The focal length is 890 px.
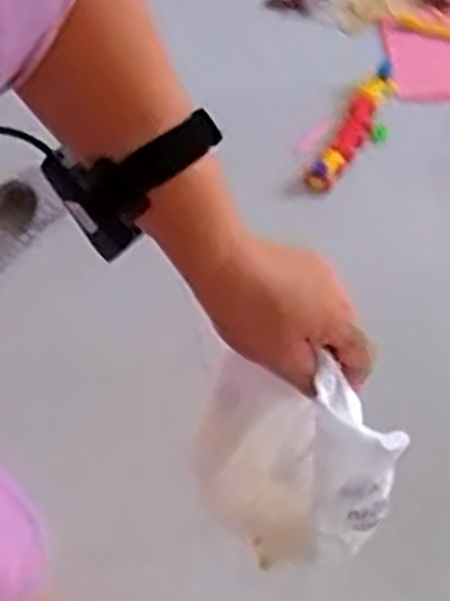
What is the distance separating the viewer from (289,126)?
5.214 feet

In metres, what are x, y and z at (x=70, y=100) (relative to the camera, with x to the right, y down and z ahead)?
(-0.079, -0.103, 0.458)

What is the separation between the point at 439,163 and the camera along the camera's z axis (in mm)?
1510

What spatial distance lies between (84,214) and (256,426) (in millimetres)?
179

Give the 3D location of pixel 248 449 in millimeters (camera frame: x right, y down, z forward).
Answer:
(16, 99, 600)

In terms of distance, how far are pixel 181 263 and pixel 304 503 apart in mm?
180

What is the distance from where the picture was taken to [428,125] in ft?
5.109

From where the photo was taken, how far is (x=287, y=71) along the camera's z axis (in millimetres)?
1655

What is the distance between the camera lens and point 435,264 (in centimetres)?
146.3

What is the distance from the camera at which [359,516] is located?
561 millimetres

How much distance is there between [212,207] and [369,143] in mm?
1126

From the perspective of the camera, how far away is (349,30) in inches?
67.74

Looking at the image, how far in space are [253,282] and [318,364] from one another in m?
0.063

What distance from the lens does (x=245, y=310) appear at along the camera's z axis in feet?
1.595

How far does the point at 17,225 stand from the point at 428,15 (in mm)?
943

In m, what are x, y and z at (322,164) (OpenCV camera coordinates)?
(0.165, -0.229, 1.478)

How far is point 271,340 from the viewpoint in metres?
0.489
